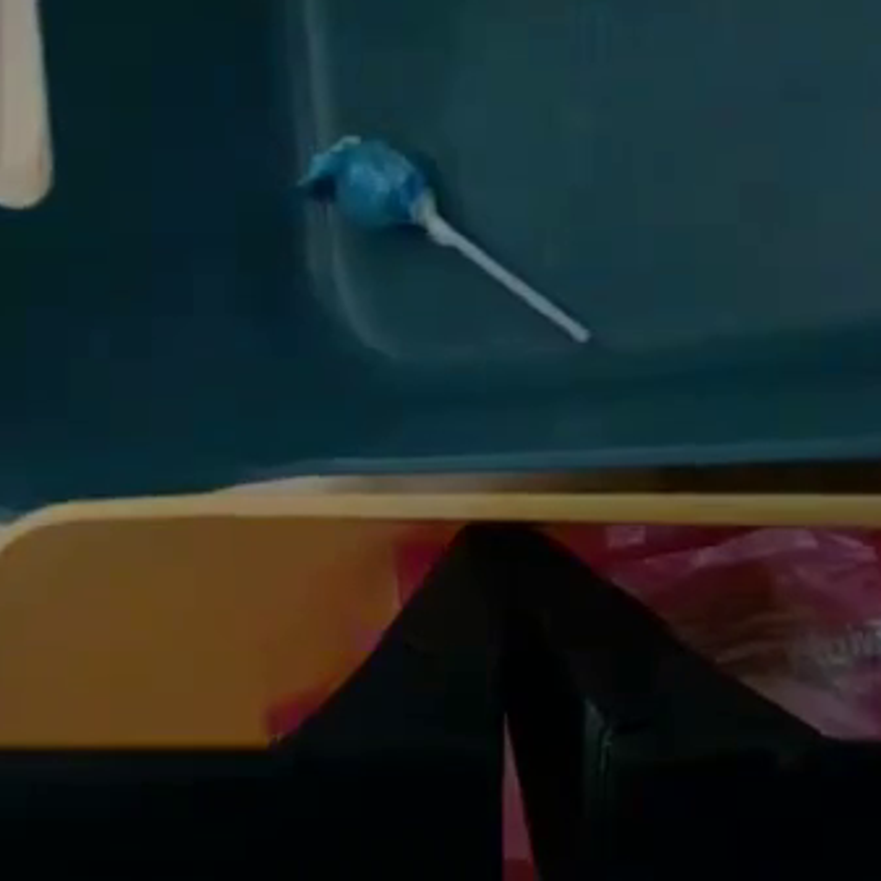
**Could you tell me the width of the crinkled blue wrapper at (364, 173)? Reply in plain English.**
The estimated width of the crinkled blue wrapper at (364, 173) is 0.022 m.

**Tell me how far into the scene the crinkled blue wrapper at (364, 173) sits, measured from the camera. Reply in plain English.**
The image puts the crinkled blue wrapper at (364, 173) at a depth of 0.227 m.

